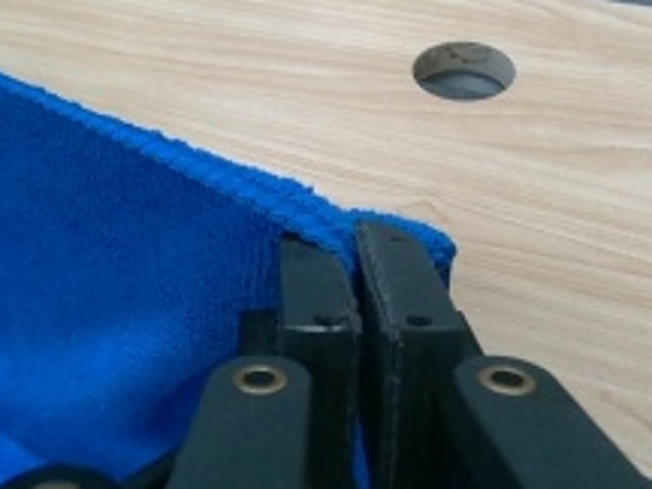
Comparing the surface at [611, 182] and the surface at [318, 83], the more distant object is the surface at [318, 83].
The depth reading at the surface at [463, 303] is 24.1 cm.
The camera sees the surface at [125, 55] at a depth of 35.8 cm.
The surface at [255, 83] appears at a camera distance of 33.4 cm.
